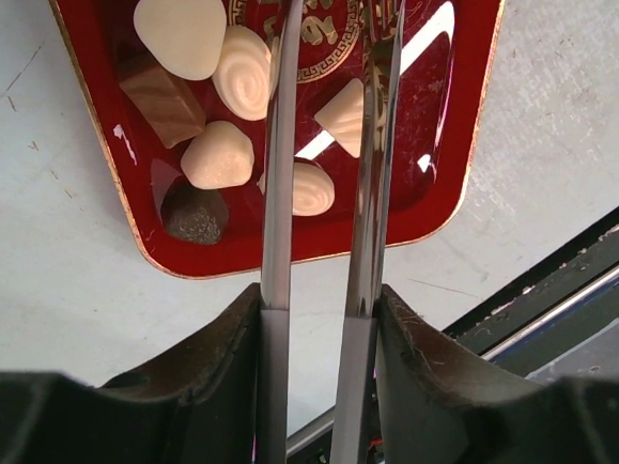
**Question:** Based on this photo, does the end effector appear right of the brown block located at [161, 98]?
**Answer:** yes

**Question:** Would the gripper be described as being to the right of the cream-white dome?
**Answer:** yes

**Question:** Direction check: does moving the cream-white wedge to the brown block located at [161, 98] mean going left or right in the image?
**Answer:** left

